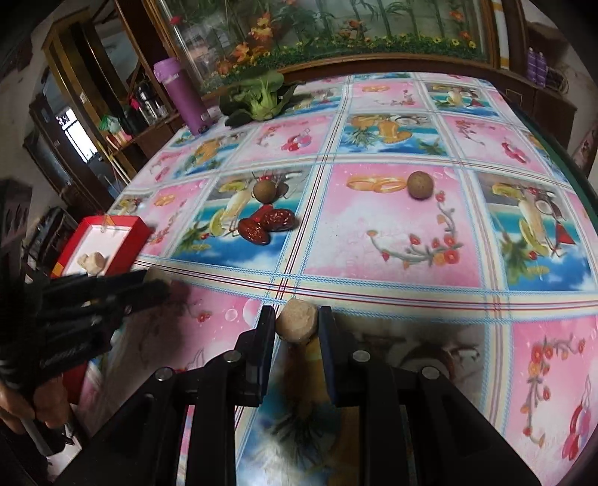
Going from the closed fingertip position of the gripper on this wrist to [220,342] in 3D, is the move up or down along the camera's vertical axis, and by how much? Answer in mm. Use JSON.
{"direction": "down", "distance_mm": 22}

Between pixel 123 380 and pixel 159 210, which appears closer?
pixel 123 380

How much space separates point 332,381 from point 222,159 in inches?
12.47

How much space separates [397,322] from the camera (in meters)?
0.11

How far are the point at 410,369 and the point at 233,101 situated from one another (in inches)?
16.25

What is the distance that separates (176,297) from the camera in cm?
17.0

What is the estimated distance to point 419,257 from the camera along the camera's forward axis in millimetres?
132

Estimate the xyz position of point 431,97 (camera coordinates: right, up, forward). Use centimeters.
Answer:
(22.4, 25.9, 26.9)

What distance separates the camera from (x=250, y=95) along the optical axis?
0.31 m

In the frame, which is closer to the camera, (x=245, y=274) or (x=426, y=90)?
(x=245, y=274)

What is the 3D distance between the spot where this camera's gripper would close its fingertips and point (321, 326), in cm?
2.8

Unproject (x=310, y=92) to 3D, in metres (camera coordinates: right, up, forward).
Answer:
(0.028, 0.325, 0.385)

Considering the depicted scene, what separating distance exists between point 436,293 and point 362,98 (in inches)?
13.84

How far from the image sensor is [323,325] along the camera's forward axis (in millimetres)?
101

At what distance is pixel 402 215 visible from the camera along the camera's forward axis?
0.507 ft

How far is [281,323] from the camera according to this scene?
11.3 cm

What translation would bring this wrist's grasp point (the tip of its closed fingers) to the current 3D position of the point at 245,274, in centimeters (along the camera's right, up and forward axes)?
(-3.8, 2.0, 3.5)

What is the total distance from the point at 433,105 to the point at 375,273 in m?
0.31

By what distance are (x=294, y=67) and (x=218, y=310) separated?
3.927 feet

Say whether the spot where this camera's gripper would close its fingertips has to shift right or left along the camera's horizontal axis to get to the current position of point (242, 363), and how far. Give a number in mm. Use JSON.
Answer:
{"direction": "left", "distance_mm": 21}

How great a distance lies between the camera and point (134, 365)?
140 mm

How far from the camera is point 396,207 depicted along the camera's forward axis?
161 mm

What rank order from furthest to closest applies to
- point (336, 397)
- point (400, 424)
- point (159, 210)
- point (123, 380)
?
point (159, 210) → point (123, 380) → point (336, 397) → point (400, 424)

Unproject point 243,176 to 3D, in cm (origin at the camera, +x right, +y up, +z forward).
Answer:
(-6.0, 8.7, 24.8)

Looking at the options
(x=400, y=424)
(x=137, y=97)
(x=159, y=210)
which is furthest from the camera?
(x=137, y=97)

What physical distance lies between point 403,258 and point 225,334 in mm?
125

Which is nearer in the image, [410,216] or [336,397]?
[336,397]
